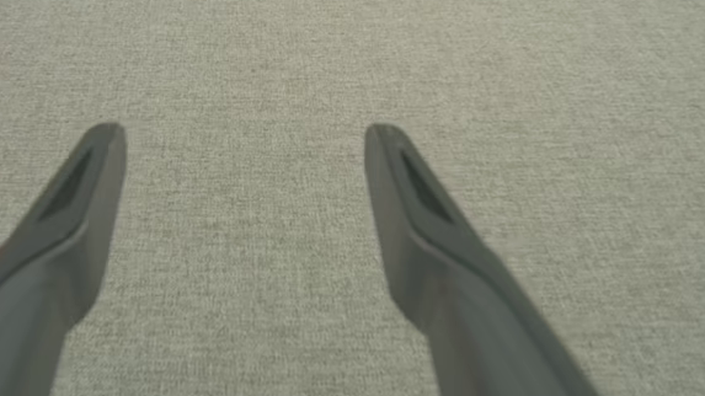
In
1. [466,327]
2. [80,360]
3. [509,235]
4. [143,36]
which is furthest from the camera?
[143,36]

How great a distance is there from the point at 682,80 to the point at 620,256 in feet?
0.350

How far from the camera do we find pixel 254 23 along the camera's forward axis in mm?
273

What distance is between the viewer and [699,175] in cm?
23.9

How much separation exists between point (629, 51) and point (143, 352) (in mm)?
241

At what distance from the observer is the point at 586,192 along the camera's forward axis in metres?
0.227

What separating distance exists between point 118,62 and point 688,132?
0.227 meters

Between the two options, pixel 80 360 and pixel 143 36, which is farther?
pixel 143 36

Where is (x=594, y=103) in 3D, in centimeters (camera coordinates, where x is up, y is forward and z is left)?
(3.8, 25.9, -9.5)

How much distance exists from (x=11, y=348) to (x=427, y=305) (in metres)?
0.055

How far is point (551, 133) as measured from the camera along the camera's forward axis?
0.245 metres

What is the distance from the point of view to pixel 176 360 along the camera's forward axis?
16.9 cm

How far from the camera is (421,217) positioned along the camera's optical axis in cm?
9.2

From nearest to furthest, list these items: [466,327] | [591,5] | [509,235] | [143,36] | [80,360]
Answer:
[466,327], [80,360], [509,235], [143,36], [591,5]

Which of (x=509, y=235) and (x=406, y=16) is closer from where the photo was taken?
(x=509, y=235)

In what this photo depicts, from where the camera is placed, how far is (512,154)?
23.5cm

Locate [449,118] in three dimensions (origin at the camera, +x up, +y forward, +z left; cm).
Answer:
(3.1, 24.4, -3.7)

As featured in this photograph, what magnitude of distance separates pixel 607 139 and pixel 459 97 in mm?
54

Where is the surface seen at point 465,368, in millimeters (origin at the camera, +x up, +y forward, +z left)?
(-20, 79, -13)

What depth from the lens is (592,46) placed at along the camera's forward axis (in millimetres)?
286

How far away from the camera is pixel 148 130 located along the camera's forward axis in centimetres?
21.9

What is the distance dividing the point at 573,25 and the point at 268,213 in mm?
182

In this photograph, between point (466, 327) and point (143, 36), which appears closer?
point (466, 327)
